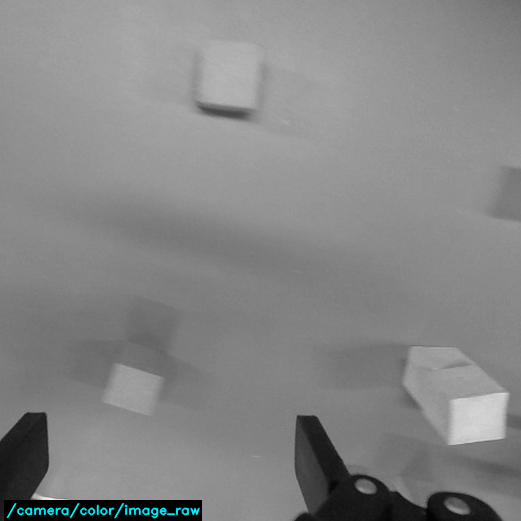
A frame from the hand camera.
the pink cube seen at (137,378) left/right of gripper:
Left
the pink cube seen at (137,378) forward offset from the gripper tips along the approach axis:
339 mm
